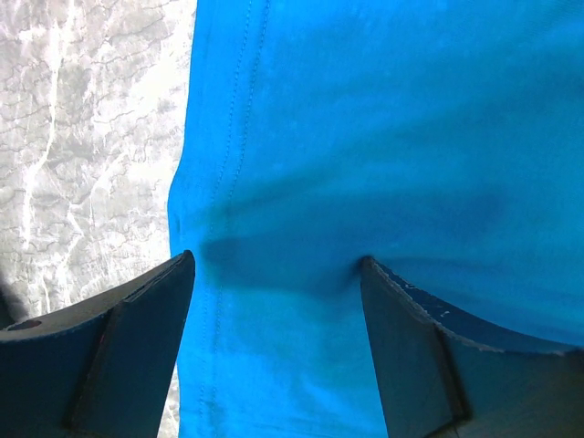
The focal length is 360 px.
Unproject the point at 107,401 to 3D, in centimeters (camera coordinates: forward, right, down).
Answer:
(8.1, -4.2, 4.1)

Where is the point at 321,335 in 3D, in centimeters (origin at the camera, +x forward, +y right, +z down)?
(16.2, 1.4, 5.2)

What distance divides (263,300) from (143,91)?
0.341ft

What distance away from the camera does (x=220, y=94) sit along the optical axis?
0.466ft

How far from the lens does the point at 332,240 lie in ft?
0.480

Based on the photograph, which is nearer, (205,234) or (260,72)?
(260,72)

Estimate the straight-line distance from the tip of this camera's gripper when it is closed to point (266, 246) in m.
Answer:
0.010

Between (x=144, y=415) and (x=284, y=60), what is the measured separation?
12.6 cm

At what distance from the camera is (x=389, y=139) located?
0.132 metres

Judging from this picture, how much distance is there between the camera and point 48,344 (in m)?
0.061

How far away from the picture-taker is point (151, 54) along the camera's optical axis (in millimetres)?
143

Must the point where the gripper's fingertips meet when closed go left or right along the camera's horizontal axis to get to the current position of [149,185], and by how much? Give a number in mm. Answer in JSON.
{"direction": "left", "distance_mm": 58}

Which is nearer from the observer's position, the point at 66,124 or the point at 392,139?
the point at 392,139

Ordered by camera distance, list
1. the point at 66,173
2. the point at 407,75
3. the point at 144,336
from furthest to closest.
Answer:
the point at 66,173, the point at 407,75, the point at 144,336

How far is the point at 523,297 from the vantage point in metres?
0.137

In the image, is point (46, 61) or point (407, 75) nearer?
point (407, 75)

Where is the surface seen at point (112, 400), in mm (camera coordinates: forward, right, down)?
(83, -42, 42)

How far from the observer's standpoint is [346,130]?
0.134m

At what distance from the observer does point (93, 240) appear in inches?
6.92

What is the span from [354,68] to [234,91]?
4.7 cm

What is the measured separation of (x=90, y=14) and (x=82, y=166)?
6.4 centimetres

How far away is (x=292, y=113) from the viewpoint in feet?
0.450

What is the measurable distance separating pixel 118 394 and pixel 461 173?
0.419ft

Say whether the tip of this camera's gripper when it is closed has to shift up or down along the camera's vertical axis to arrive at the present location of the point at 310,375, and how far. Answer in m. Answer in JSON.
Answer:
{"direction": "down", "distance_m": 0.056}

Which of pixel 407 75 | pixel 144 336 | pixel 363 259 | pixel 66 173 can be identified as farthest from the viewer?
pixel 66 173

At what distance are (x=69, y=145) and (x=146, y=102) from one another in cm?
4.5

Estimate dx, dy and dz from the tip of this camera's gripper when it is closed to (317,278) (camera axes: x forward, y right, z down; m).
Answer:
(0.003, 0.017, 0.007)
